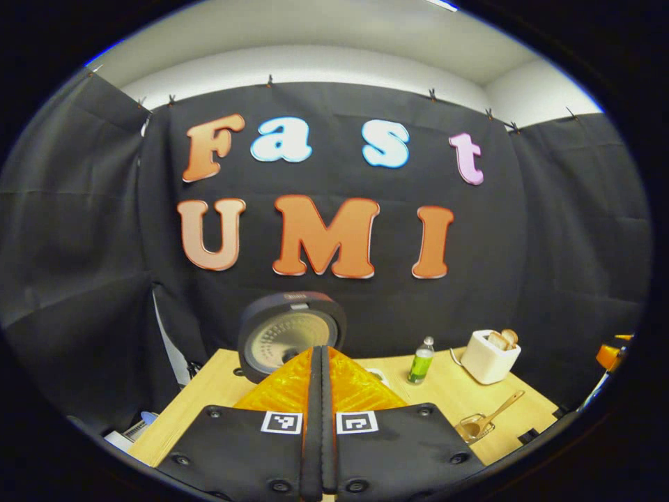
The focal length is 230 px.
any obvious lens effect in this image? Yes, strong fisheye distortion with dark corners.
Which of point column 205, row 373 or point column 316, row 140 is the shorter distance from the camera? Point column 205, row 373.
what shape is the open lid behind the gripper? It's round, like a disc.
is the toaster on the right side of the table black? No, the toaster is white.
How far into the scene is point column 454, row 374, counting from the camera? 61.6 cm.
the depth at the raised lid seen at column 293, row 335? 42.2 cm.
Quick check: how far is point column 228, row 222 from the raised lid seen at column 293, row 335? 57.9 cm.
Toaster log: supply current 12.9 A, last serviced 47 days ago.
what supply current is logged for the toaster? 12.9 A
